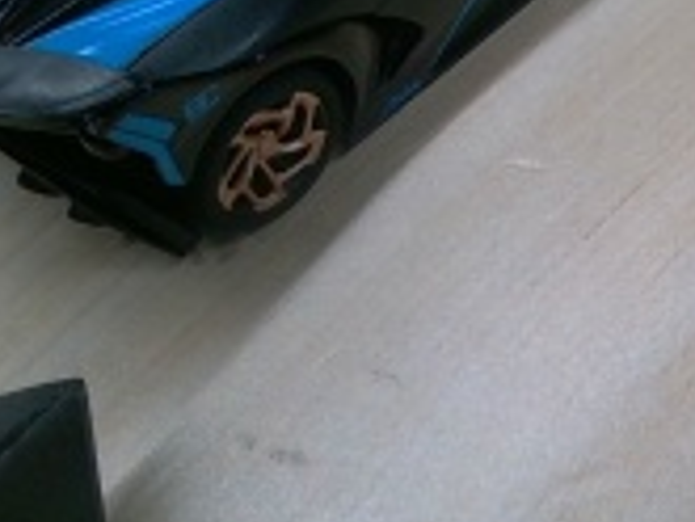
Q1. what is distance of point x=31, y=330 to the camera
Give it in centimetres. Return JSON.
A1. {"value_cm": 11.6}

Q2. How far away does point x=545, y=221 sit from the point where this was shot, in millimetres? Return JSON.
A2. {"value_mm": 119}

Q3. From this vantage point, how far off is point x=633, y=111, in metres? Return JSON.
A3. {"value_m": 0.127}

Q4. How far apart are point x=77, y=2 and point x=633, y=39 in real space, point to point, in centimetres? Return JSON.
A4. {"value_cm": 7.7}

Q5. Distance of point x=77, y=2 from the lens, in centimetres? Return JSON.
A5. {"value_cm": 10.3}

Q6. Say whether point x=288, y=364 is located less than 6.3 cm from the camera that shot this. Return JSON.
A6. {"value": false}

